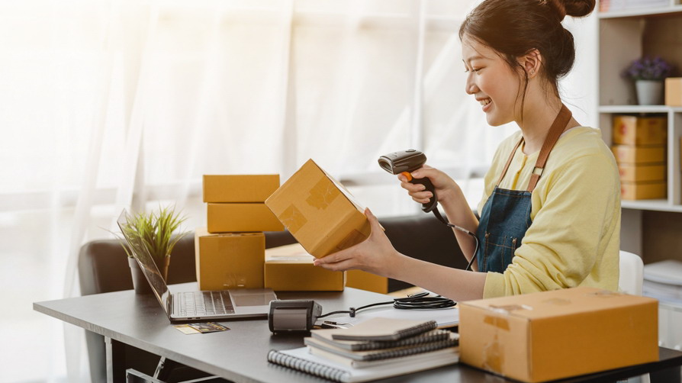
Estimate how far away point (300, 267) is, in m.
2.201
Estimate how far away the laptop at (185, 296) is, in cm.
198.4
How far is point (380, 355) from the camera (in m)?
1.419
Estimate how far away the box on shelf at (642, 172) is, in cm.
387.7
